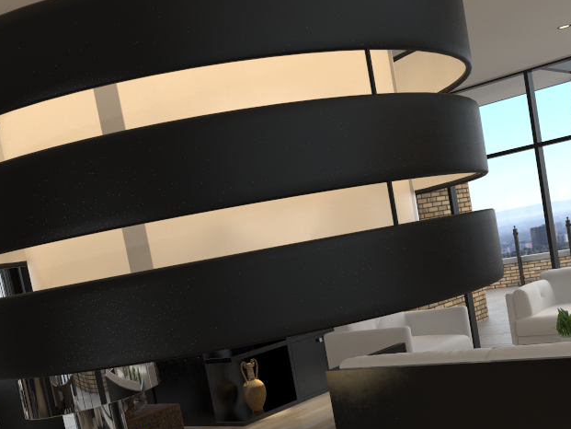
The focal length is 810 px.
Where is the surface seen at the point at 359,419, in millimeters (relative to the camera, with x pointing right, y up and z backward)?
(427, -1164, -4533)

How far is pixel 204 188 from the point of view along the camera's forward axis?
575 millimetres

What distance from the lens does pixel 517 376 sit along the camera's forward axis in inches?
153

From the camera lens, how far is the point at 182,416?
25.0 feet

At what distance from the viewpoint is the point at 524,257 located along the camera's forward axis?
8.08 metres

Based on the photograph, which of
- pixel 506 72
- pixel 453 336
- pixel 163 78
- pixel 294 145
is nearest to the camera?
pixel 294 145

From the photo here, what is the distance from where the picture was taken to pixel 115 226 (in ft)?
1.90

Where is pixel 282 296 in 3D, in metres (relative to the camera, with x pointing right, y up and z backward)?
(0.00, -0.06, -0.58)

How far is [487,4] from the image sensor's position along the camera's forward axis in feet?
17.2

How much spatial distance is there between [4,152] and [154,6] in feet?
0.87

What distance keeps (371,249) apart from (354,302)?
0.14ft

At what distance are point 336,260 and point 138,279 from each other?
14 centimetres

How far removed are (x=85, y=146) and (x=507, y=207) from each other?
26.0 feet

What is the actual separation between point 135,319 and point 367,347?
590 centimetres

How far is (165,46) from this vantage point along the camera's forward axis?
579 millimetres

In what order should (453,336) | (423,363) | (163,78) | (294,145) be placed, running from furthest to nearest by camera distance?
(453,336) → (423,363) → (163,78) → (294,145)

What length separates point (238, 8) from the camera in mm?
586

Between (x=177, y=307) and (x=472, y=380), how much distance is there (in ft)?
12.2

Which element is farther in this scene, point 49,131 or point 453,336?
point 453,336

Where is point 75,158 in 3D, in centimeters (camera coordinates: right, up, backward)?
(-15, 4, -59)

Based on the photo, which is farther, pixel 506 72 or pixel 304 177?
pixel 506 72

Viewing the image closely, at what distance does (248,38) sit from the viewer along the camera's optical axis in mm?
585

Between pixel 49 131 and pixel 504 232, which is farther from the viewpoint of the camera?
pixel 504 232
